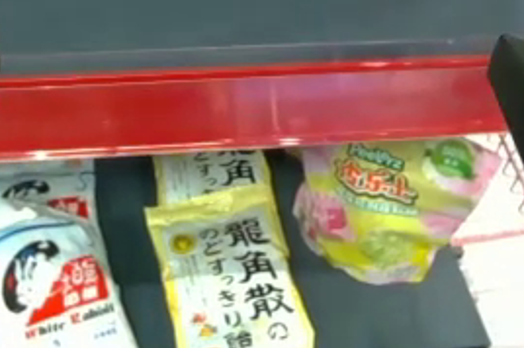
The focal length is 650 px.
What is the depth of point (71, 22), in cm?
29.4
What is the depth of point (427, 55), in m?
0.287
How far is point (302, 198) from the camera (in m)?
0.663
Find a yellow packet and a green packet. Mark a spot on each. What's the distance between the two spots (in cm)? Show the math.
Yellow packet: pixel (231, 286), depth ≈ 61.4 cm
Green packet: pixel (397, 198), depth ≈ 57.1 cm
Offset in the image plane ≈ 17.2 cm
Depth offset = 61.4 − 57.1 = 4.3 cm
Total distance = √(offset in the image plane² + depth offset²) = √(17.2² + 4.3²) = 17.7 cm
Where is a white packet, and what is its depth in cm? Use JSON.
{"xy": [45, 304], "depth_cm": 57.8}
